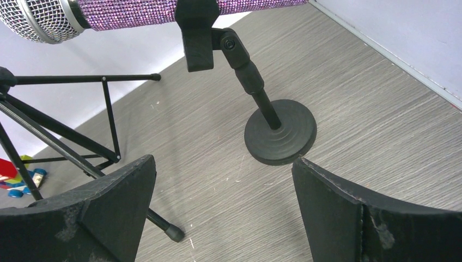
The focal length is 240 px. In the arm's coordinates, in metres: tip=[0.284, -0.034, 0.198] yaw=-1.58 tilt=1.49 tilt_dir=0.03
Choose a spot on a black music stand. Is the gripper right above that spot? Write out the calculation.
Black music stand: at (28, 117)
Where the gripper would land: (291, 227)
Offset right in the image: about -0.286 m
Offset up in the image: about 0.127 m
Image right, in the arm's axes = (cos(yaw), sin(yaw)) = (cos(-1.58), sin(-1.58)) = (-0.009, -1.000)
Image up, in the arm's axes = (-sin(yaw), cos(yaw)) = (1.000, -0.009)
Move = offset right * image right + offset up * image up = -0.286 * (-0.009, -1.000) + 0.127 * (1.000, -0.009) = (0.130, 0.285) m
Goal = tip + move = (0.284, -0.034) + (0.130, 0.285) = (0.414, 0.251) m
Distance to move = sqrt(0.130^2 + 0.285^2) = 0.313 m
Lined up (within 0.02 m)? 0.313 >= 0.02, so no
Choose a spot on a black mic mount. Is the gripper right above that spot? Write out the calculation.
Black mic mount: at (279, 134)
Where the gripper would land: (291, 227)
Offset right in the image: about 0.008 m, ignoring height (the point only appears left of the landing spot because of the viewpoint)
Offset up in the image: about 0.123 m
Image right, in the arm's axes = (cos(yaw), sin(yaw)) = (cos(-1.58), sin(-1.58)) = (-0.009, -1.000)
Image up, in the arm's axes = (-sin(yaw), cos(yaw)) = (1.000, -0.009)
Move = offset right * image right + offset up * image up = 0.008 * (-0.009, -1.000) + 0.123 * (1.000, -0.009) = (0.123, -0.009) m
Goal = tip + move = (0.284, -0.034) + (0.123, -0.009) = (0.407, -0.043) m
Distance to move = sqrt(0.123^2 + (-0.009)^2) = 0.123 m
Lined up (within 0.02 m)? 0.123 >= 0.02, so no
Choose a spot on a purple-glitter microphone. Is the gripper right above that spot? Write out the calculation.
Purple-glitter microphone: at (48, 21)
Where the gripper would land: (291, 227)
Offset right in the image: about -0.095 m
Offset up in the image: about 0.091 m
Image right, in the arm's axes = (cos(yaw), sin(yaw)) = (cos(-1.58), sin(-1.58)) = (-0.009, -1.000)
Image up, in the arm's axes = (-sin(yaw), cos(yaw)) = (1.000, -0.009)
Move = offset right * image right + offset up * image up = -0.095 * (-0.009, -1.000) + 0.091 * (1.000, -0.009) = (0.092, 0.094) m
Goal = tip + move = (0.284, -0.034) + (0.092, 0.094) = (0.376, 0.060) m
Distance to move = sqrt(0.092^2 + 0.094^2) = 0.132 m
Lined up (within 0.02 m)? 0.132 >= 0.02, so no
